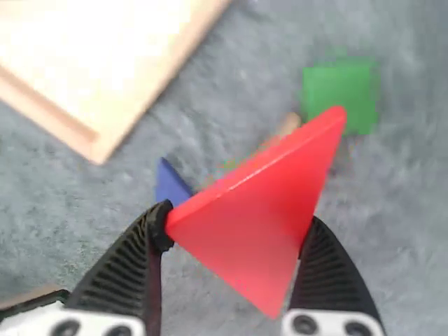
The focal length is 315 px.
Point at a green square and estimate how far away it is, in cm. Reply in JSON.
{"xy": [341, 94], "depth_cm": 16.7}
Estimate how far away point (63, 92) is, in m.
0.17
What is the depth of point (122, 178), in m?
0.19
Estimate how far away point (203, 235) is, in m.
0.12
